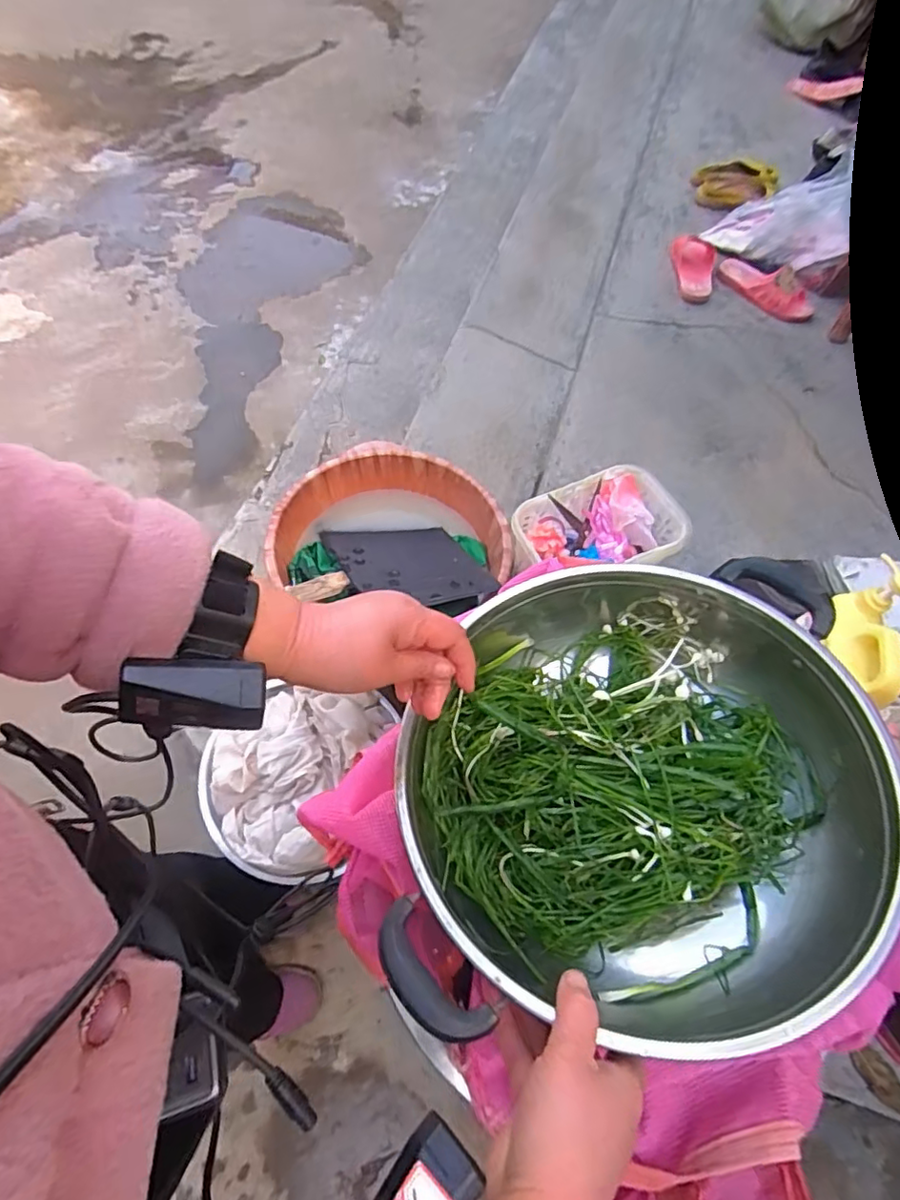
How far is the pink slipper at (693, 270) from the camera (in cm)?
131.4
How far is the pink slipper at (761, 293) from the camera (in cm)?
128.9
